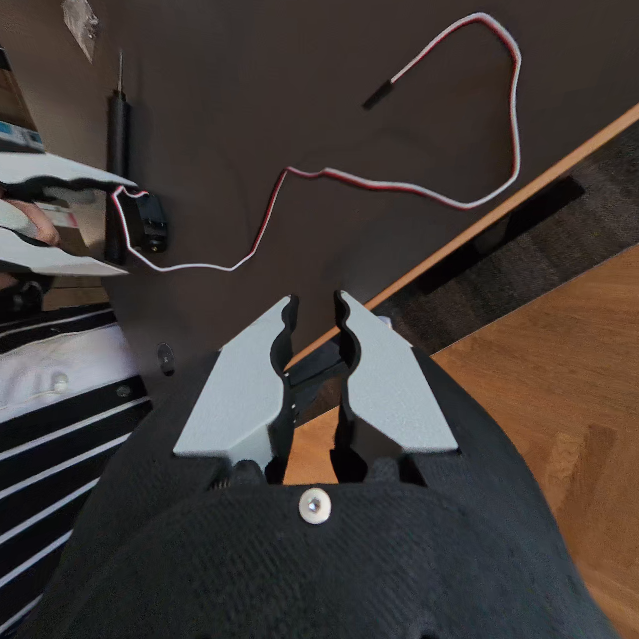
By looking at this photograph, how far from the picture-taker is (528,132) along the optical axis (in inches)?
4.09

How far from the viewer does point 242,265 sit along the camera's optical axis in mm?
198

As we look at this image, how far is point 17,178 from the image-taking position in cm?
21.6

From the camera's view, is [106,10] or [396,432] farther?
[106,10]

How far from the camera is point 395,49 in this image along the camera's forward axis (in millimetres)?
125

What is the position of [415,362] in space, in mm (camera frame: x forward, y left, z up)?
(89, -32, -14)

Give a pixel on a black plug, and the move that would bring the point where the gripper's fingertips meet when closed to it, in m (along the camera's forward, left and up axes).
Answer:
[376, 95], offset (-0.021, -0.030, 0.097)

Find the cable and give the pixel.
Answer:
(380, 183)

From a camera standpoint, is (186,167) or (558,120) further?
(186,167)

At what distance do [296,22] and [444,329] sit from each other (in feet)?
3.632

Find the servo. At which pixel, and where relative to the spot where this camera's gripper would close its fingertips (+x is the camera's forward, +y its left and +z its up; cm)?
(150,221), offset (7.6, 14.3, 7.1)

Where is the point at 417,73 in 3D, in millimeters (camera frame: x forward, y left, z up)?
(122, -44, 111)

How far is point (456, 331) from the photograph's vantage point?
1.080 m

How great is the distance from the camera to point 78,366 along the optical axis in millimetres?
307

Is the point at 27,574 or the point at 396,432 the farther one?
the point at 27,574

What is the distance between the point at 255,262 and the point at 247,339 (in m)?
0.104

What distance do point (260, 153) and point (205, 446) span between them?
17.8cm

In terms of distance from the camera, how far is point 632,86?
0.088 meters

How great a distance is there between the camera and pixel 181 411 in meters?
0.073

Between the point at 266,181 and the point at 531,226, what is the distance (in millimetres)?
1092
